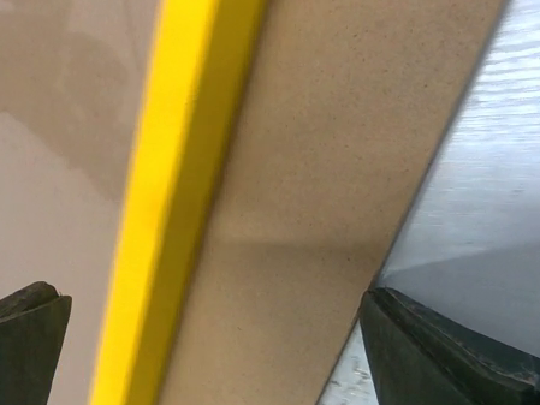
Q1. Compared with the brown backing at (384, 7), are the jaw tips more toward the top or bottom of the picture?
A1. Bottom.

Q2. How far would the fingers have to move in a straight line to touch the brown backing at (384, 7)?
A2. 0.087 metres.

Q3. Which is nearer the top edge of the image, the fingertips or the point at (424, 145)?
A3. The point at (424, 145).

